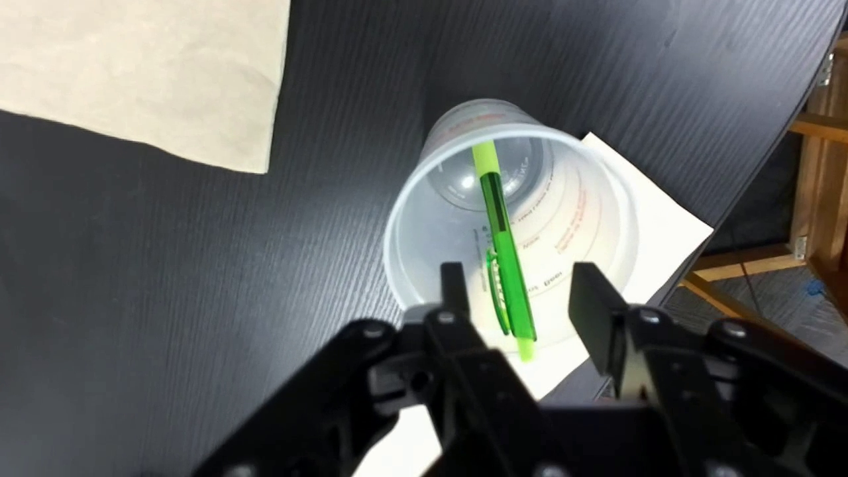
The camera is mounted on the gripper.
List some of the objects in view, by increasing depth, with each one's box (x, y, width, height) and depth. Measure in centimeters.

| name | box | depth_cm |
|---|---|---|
| green pen | [472, 140, 65, 222] | 20.2 |
| clear plastic cup | [384, 99, 254, 253] | 23.9 |
| white paper sheet | [0, 0, 290, 173] | 24.6 |
| white paper sheet | [355, 133, 358, 344] | 29.4 |
| wooden chair | [681, 34, 167, 290] | 120.8 |

